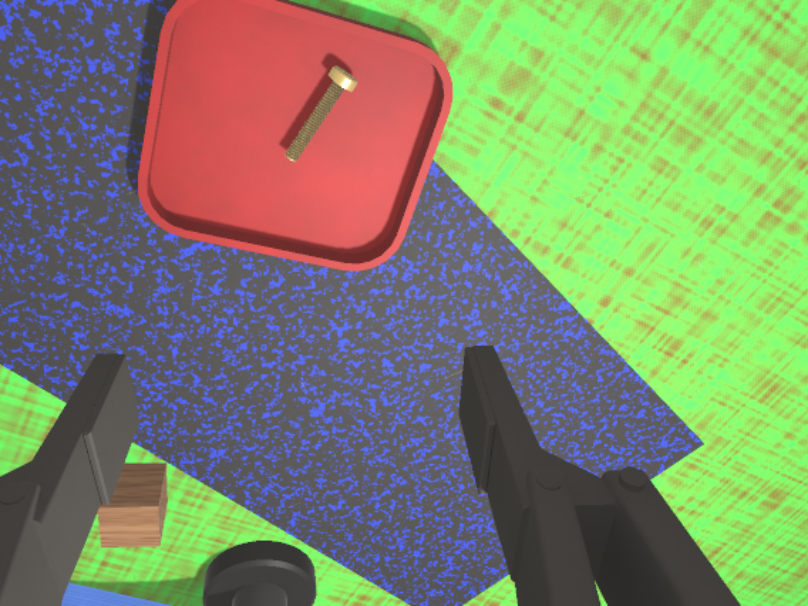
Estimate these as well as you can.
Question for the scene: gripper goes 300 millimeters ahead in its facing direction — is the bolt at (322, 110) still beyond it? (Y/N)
N
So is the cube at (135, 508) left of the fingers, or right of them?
left
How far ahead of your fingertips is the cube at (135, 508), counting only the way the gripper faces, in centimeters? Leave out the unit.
18.0
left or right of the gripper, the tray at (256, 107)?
left
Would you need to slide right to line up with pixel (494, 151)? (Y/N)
Y
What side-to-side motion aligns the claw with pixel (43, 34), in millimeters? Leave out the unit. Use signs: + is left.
134
